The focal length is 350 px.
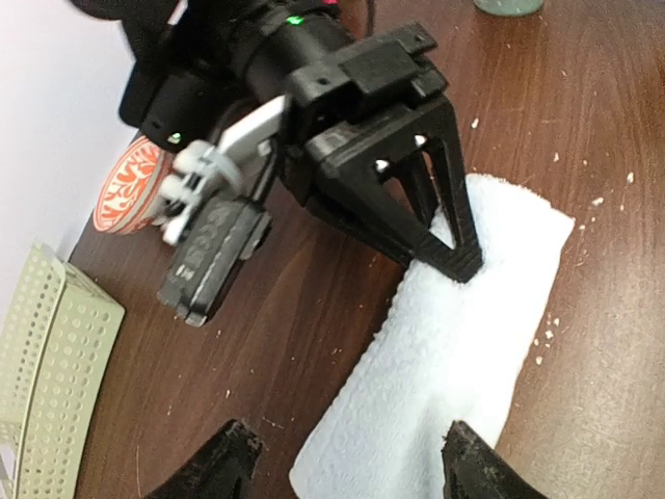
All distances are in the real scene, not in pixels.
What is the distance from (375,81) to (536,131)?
16.1 centimetres

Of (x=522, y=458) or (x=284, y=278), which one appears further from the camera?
(x=284, y=278)

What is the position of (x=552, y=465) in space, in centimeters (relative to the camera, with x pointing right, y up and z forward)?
(10.8, -10.4, 13.5)

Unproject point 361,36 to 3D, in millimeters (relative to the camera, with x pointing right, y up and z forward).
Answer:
(19, 220, 297)

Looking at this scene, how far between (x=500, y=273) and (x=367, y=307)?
8.2cm

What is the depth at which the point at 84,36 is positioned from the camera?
37.5cm

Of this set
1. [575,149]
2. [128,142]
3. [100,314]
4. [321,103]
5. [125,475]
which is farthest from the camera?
[128,142]

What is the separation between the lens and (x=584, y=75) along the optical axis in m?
0.203

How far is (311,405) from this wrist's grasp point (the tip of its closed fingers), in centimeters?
11.8

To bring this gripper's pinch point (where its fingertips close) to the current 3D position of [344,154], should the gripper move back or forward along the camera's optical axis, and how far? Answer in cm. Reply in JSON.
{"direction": "forward", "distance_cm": 2.7}

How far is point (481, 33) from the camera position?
0.260 m

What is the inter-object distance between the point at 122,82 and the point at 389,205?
1.903ft

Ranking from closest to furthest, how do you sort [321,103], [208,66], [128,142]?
[321,103] < [208,66] < [128,142]

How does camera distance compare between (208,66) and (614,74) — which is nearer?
(208,66)

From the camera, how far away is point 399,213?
13.3 cm

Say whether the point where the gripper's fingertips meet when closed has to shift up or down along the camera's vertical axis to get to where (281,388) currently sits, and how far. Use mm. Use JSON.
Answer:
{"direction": "down", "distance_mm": 30}

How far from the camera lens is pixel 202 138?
0.195 meters

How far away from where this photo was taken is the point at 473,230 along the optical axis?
14.7 cm

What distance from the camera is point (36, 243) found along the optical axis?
334 millimetres

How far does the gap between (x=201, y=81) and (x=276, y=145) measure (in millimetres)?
72

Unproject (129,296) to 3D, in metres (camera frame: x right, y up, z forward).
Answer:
(-0.225, -0.039, 0.323)

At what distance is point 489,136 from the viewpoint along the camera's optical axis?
0.722 feet

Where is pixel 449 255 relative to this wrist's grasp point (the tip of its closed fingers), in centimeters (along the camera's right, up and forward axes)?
(4.4, 5.5, 5.0)

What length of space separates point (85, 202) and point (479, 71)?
23.03 inches

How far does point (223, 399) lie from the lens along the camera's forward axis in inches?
9.06

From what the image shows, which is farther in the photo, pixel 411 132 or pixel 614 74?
pixel 614 74

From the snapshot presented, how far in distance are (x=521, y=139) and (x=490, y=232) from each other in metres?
0.091
